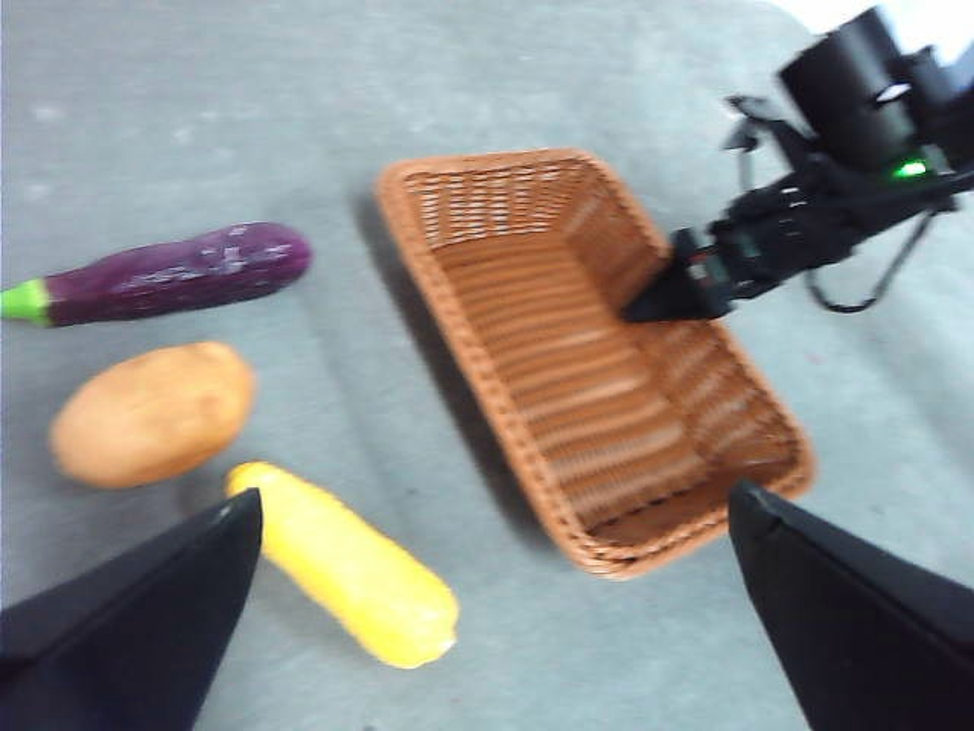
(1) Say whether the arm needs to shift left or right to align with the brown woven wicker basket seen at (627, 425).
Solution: Right.
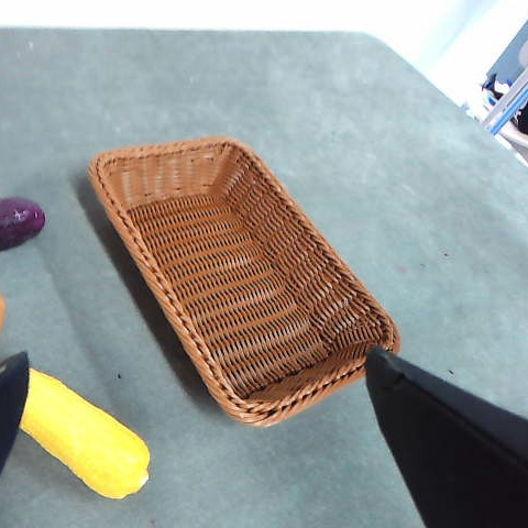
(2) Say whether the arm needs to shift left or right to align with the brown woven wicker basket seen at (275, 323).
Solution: Right.
